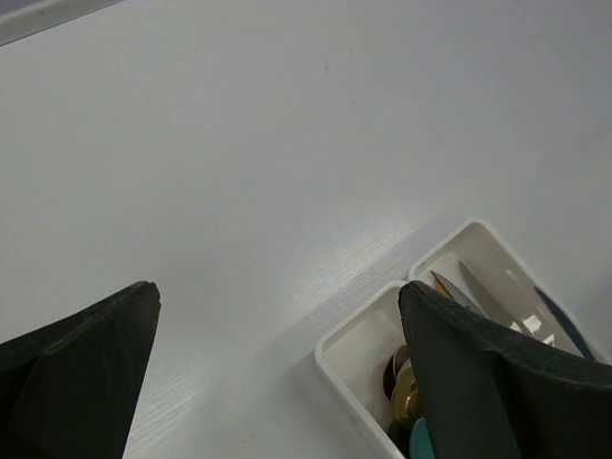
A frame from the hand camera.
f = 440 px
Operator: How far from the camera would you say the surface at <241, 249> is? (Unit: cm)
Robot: 40.5
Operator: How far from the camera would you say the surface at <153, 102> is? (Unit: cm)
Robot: 44.9
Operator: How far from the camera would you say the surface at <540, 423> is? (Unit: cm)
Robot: 6.5
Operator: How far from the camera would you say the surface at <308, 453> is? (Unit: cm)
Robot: 35.0
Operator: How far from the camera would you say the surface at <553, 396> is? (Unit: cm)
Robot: 6.2
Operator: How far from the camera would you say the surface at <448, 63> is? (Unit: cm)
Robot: 53.1
